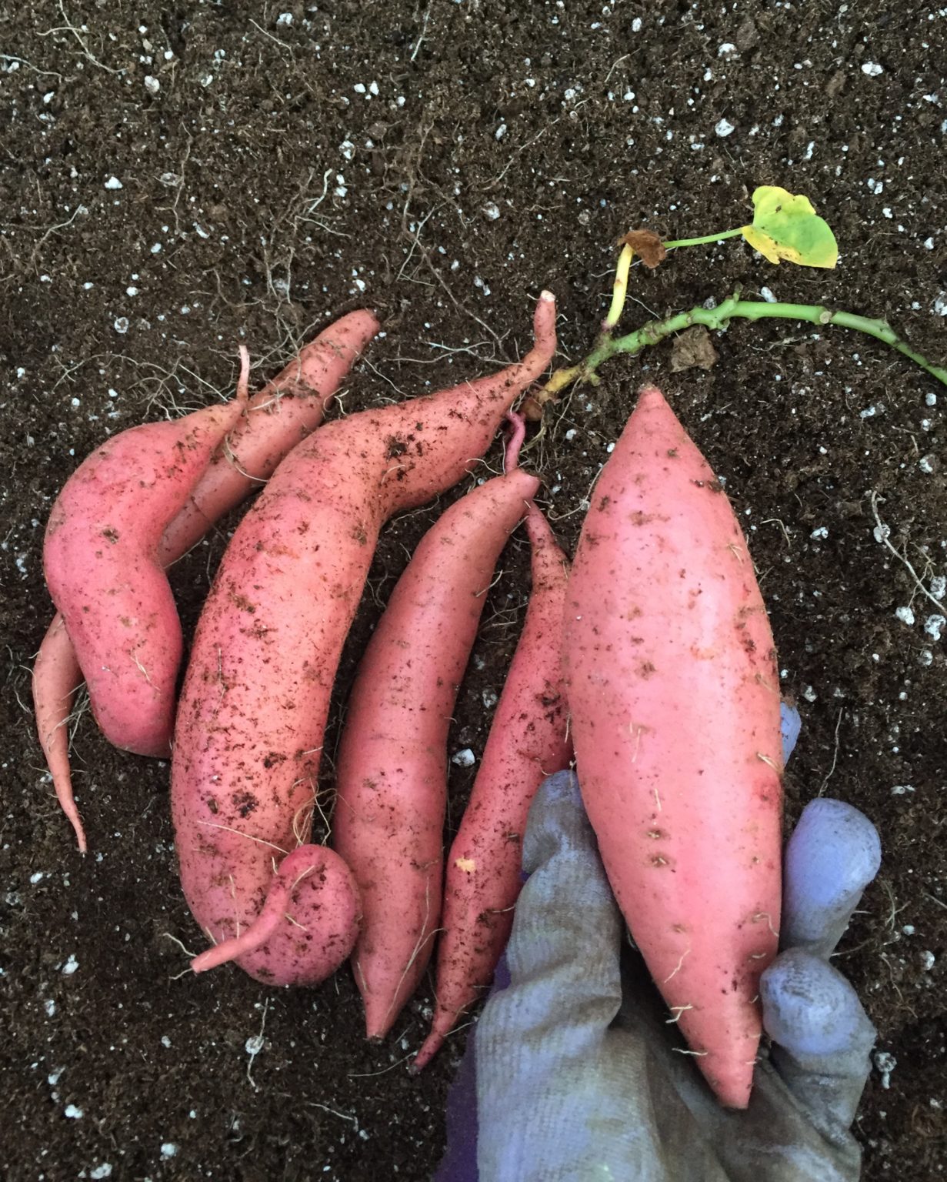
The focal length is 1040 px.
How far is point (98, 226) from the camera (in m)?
0.340
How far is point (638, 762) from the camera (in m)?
0.256
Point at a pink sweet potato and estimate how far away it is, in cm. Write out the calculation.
Pixel: (678, 736)
Endpoints: (642, 394), (725, 1103)
Apparent span = sqrt((725 - 642)^2 + (1103 - 394)^2) = 714 px
Real span ≈ 17.7 cm
Distance = focal length * real span / apparent span = 1040 * 17.7 / 714 = 25.8 cm
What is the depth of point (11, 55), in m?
0.341
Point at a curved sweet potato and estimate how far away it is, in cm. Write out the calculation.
Pixel: (299, 634)
Endpoints: (191, 908), (545, 293)
Apparent span = sqrt((545 - 191)^2 + (908 - 293)^2) = 710 px
Real span ≈ 19.5 cm
Distance = focal length * real span / apparent span = 1040 * 19.5 / 710 = 28.6 cm
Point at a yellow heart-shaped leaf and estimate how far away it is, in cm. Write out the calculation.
Pixel: (790, 229)
Endpoints: (753, 202), (835, 262)
Apparent span = sqrt((835 - 753)^2 + (262 - 202)^2) = 102 px
Real span ≈ 3.0 cm
Distance = focal length * real span / apparent span = 1040 * 3.0 / 102 = 30.6 cm
